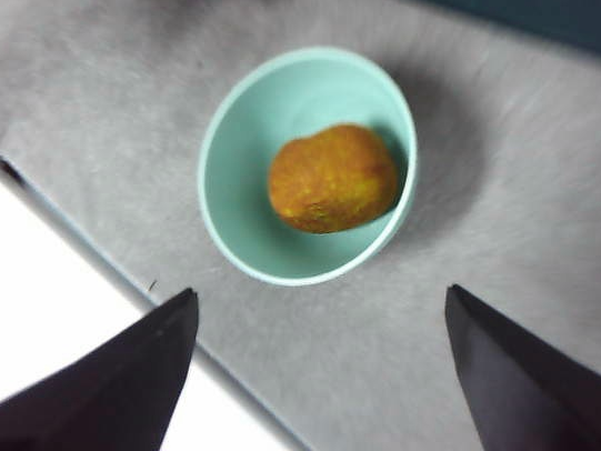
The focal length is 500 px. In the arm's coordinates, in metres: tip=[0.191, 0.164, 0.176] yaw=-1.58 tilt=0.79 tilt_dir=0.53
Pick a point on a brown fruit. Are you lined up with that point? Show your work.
Brown fruit: pixel (331, 178)
Going straight down, the gripper lands at: (458, 318)
Gap right in the image ~ -0.047 m
Gap up in the image ~ 0.066 m
Image right, in the arm's axes = (cos(yaw), sin(yaw)) = (cos(-1.58), sin(-1.58)) = (-0.009, -1.000)
Image up, in the arm's axes = (-sin(yaw), cos(yaw)) = (1.000, -0.009)
Move = gap right * image right + gap up * image up = -0.047 * (-0.009, -1.000) + 0.066 * (1.000, -0.009) = (0.066, 0.046) m
New position = tip + move = (0.191, 0.164) + (0.066, 0.046) = (0.257, 0.210) m
Length of the move = sqrt(0.066**2 + 0.046**2) = 0.080 m
Lined up (within 0.02 m)? 0.080 >= 0.02, so no
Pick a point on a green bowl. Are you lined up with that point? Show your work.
Green bowl: pixel (307, 90)
Going straight down, the gripper lands at: (458, 318)
Gap right in the image ~ -0.066 m
Gap up in the image ~ 0.121 m
Image right, in the arm's axes = (cos(yaw), sin(yaw)) = (cos(-1.58), sin(-1.58)) = (-0.009, -1.000)
Image up, in the arm's axes = (-sin(yaw), cos(yaw)) = (1.000, -0.009)
Move = gap right * image right + gap up * image up = -0.066 * (-0.009, -1.000) + 0.121 * (1.000, -0.009) = (0.122, 0.065) m
New position = tip + move = (0.191, 0.164) + (0.122, 0.065) = (0.313, 0.229) m
Length of the move = sqrt(0.122**2 + 0.065**2) = 0.138 m
Lined up (within 0.02 m)? 0.138 >= 0.02, so no
